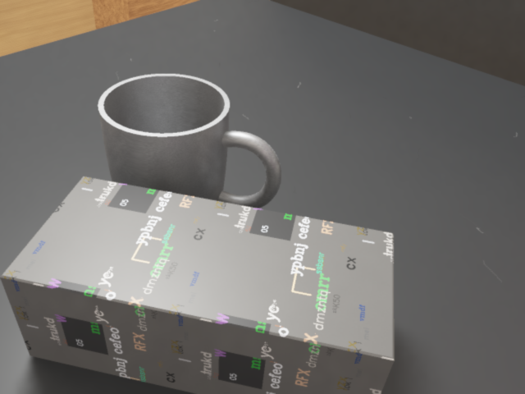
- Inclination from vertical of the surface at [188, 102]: 1 deg
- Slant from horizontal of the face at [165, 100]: 89 deg
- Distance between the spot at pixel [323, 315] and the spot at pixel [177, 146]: 12.8 cm
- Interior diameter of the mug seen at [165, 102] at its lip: 7.3 cm
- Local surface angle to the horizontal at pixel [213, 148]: 89 deg
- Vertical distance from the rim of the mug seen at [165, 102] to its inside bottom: 8.2 cm
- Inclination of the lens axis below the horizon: 39 deg
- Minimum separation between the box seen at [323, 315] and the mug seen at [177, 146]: 1.6 cm
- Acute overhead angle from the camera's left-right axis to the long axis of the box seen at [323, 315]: 11 deg
